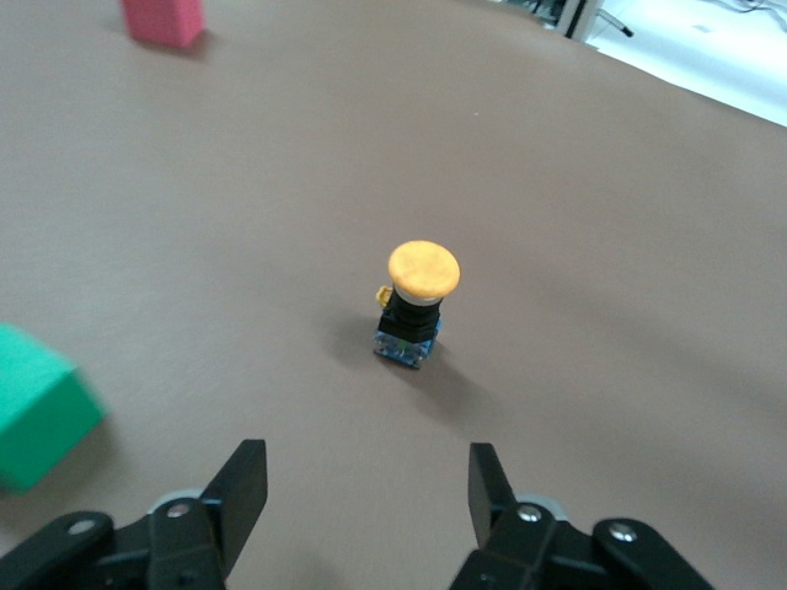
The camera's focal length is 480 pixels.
| lateral and vertical end effector move to the green cube | Left 14.5 centimetres, then up 0.8 centimetres. |
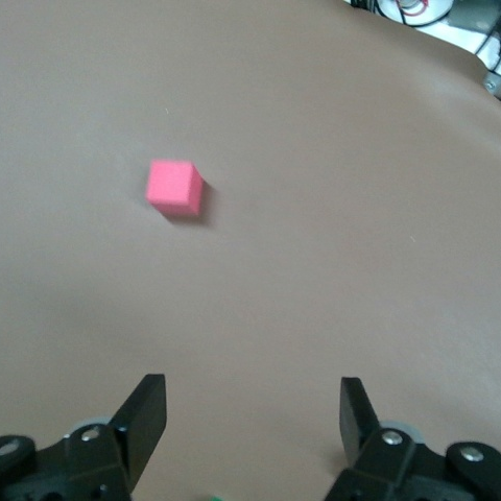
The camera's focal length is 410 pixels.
| lateral and vertical end effector move to the pink cube | Left 13.1 centimetres, then up 12.8 centimetres. |
